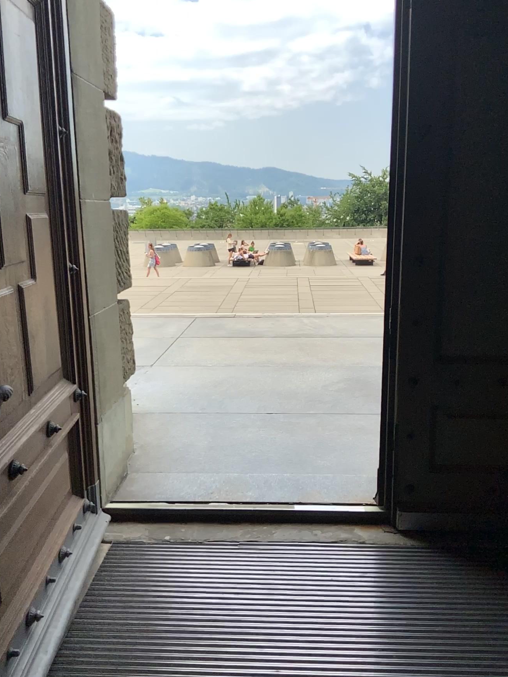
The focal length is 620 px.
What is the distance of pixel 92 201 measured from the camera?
276 cm

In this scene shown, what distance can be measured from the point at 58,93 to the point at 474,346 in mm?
1965

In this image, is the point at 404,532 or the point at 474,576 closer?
the point at 474,576

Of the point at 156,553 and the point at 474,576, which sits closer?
the point at 474,576

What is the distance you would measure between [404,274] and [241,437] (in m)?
1.73

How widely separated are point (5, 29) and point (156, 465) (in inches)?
91.1

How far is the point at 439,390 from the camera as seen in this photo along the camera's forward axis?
2.72 m

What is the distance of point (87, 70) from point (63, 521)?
1.86 m

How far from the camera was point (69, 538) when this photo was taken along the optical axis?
243cm

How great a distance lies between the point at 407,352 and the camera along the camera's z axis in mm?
2698

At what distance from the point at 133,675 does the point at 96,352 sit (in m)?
1.36

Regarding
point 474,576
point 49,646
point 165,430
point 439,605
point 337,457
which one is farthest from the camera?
point 165,430

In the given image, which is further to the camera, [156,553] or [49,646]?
[156,553]

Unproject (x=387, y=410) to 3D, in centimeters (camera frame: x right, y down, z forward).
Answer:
(60, 32, 276)

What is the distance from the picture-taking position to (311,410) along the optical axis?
442cm

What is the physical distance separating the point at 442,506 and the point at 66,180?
2.13 meters

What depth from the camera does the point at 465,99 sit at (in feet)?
8.11

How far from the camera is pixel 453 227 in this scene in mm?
2562

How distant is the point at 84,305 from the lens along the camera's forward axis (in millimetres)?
2621

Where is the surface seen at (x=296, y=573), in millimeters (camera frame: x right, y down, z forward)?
(173, 955, 2509)

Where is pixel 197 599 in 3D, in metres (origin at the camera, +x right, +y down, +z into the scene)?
(-0.21, 0.99, 2.35)

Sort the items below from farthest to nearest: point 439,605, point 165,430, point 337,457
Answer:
point 165,430
point 337,457
point 439,605

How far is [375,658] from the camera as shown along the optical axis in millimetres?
2035
